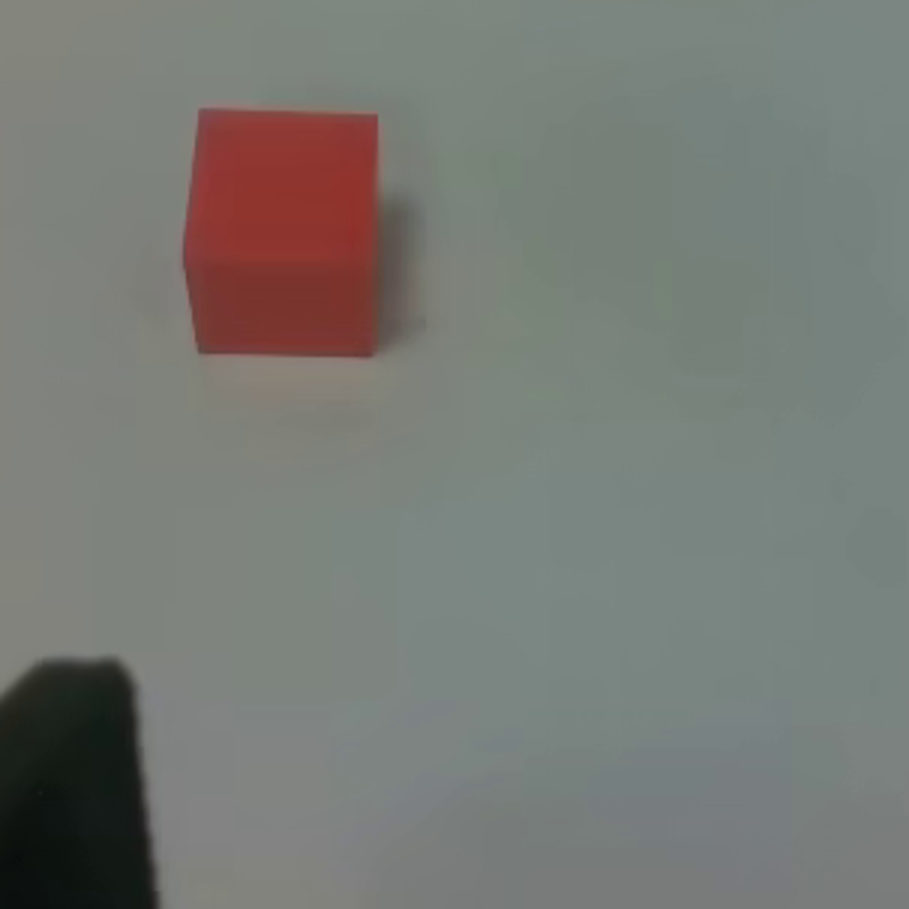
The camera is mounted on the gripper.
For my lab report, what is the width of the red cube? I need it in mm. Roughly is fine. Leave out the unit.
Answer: 41
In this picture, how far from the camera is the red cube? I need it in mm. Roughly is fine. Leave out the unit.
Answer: 387
